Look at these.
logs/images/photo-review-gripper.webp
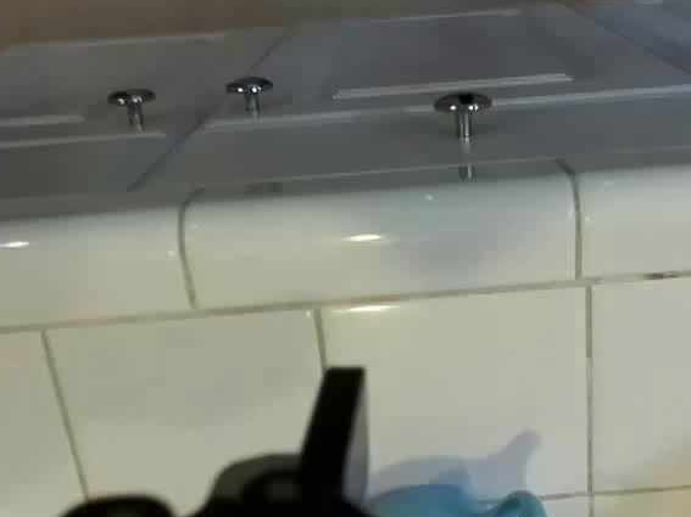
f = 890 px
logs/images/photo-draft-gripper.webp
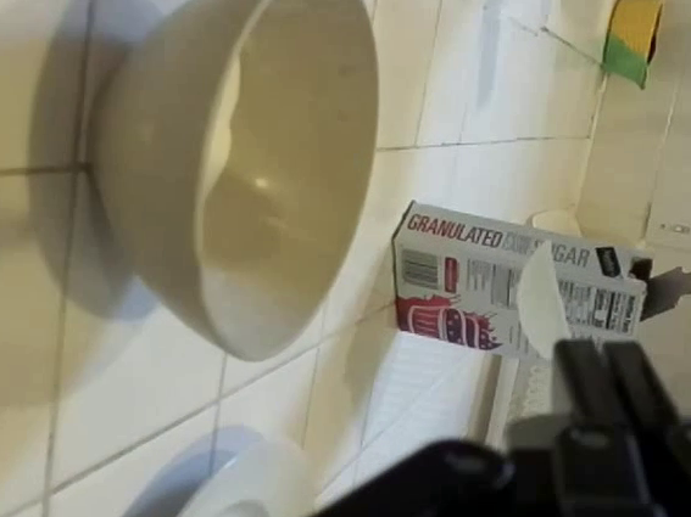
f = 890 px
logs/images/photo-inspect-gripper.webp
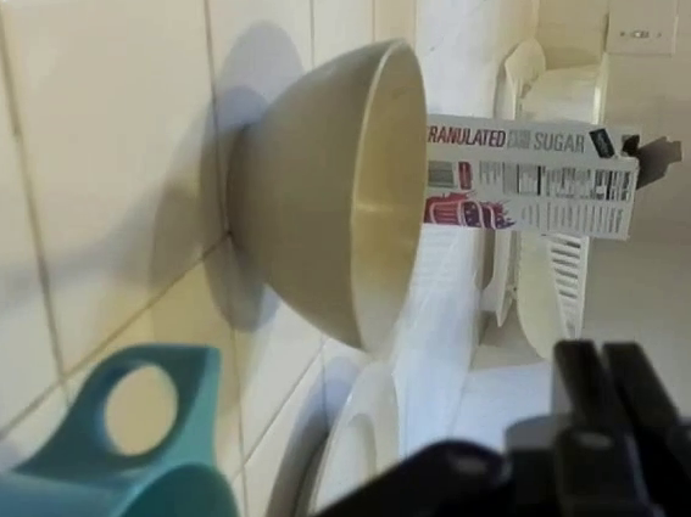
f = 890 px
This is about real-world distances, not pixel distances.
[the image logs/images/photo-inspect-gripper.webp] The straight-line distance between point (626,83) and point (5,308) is 143.8 centimetres.
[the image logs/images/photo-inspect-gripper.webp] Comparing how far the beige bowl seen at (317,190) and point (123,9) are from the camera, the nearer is point (123,9).
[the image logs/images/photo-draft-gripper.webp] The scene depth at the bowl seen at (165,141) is 24.0 centimetres.
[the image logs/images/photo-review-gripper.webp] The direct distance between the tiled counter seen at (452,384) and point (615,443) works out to 7.9 centimetres.
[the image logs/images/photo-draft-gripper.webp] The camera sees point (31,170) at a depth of 26.4 centimetres.
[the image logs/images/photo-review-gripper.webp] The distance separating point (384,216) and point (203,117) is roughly 23.7 centimetres.
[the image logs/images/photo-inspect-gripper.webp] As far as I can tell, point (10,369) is 23.2 centimetres from the camera.
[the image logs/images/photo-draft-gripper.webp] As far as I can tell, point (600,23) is 122.5 centimetres from the camera.
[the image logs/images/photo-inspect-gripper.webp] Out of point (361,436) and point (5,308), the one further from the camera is point (361,436).
